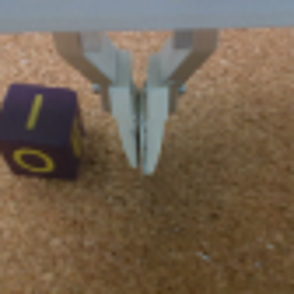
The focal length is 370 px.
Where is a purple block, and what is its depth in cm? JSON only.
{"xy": [43, 127], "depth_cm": 17.5}
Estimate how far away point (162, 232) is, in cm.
18.7
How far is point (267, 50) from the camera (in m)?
0.262
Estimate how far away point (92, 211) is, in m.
0.191
